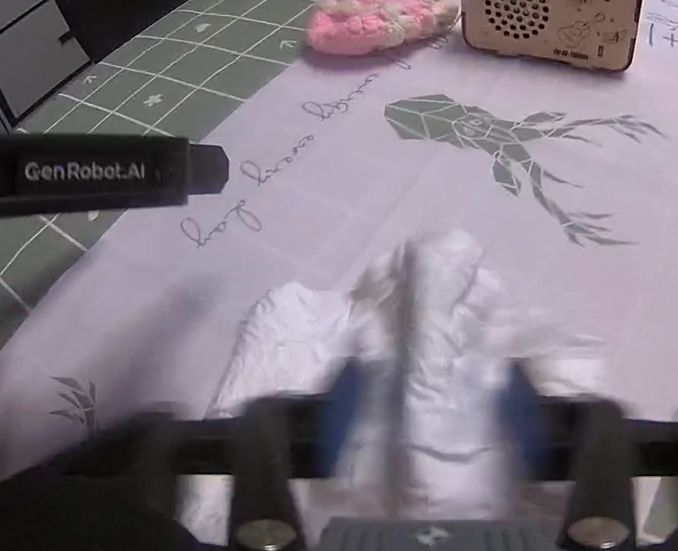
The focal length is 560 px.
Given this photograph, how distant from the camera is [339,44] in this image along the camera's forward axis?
354 millimetres

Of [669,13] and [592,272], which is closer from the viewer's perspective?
[592,272]

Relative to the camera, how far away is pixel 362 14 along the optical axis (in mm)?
341

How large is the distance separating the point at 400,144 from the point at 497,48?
110 millimetres

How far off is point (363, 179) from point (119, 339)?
147 mm

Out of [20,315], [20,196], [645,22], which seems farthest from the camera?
[645,22]

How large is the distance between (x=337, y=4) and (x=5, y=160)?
310 mm

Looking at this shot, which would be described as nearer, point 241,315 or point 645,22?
point 241,315

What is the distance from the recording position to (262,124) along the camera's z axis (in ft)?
1.115

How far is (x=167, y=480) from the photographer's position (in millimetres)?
74

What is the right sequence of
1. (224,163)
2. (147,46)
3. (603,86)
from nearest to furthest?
(224,163) < (603,86) < (147,46)

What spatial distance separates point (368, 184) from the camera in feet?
0.954

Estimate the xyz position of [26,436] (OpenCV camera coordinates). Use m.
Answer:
(-0.150, 0.076, 0.231)

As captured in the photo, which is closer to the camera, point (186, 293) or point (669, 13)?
point (186, 293)

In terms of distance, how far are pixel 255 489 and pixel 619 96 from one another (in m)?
0.325

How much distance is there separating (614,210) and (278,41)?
0.281m

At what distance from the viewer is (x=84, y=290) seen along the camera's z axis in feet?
0.921

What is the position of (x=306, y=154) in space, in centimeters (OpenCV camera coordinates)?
(-1.9, -6.7, 31.3)

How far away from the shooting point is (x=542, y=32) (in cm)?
31.9

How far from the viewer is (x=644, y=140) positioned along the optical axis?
0.910 ft

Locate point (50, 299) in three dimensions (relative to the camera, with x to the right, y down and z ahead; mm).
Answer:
(-158, 15, 281)

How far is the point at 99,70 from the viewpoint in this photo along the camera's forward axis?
0.437m

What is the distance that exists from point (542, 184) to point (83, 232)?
25.7 centimetres
